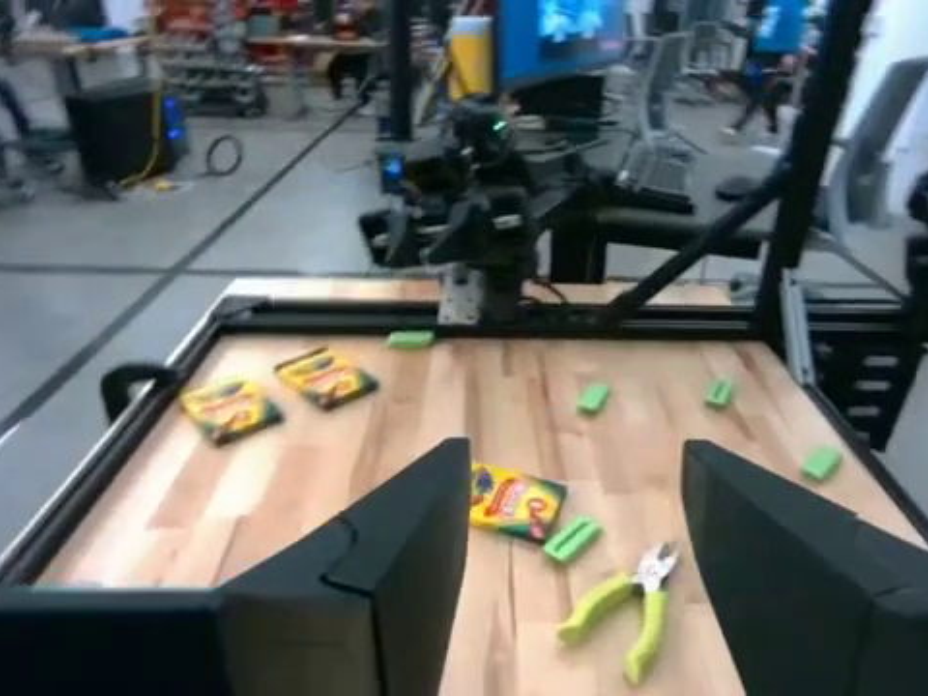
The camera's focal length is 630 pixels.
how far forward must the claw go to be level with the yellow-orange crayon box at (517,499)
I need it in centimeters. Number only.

32.6

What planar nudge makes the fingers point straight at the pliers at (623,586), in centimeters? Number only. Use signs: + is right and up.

(6.0, -24.1)

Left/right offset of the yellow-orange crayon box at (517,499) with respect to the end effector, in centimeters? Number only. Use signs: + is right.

-1.3

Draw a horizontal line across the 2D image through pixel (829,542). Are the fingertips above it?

yes

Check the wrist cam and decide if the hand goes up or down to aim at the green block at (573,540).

down

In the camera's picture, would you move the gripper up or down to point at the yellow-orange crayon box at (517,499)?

down

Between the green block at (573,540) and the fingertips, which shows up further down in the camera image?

the green block at (573,540)

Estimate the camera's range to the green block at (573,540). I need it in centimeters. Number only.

45.8

